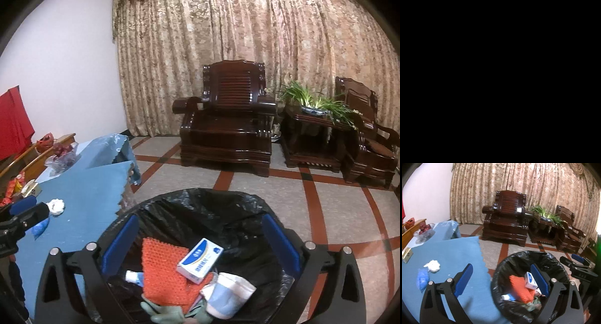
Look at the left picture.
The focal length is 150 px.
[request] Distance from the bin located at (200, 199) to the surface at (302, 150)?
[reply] 1377 millimeters
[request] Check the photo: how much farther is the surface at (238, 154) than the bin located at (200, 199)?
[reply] 886 millimeters
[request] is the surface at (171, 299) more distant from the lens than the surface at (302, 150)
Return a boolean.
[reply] false
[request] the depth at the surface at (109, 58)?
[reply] 1727 millimeters
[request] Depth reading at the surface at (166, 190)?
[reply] 1203 millimeters
